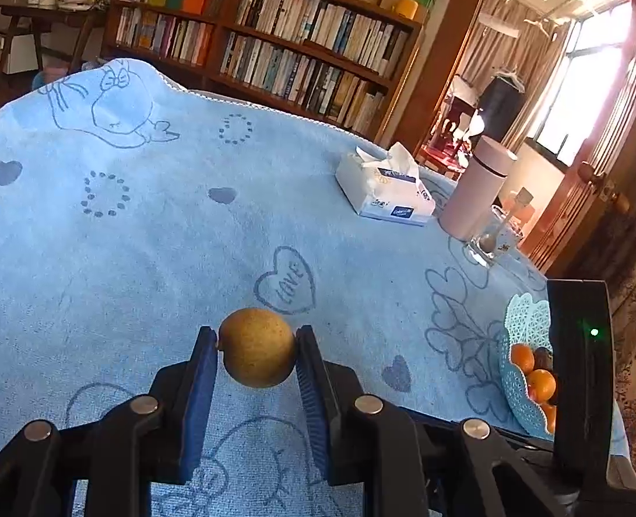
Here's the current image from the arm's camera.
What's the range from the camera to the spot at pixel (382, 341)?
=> roughly 31.4 cm
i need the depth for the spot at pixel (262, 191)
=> roughly 40.2 cm
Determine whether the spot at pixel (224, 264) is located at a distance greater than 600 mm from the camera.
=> no
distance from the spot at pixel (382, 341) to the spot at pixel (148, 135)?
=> roughly 36.6 cm
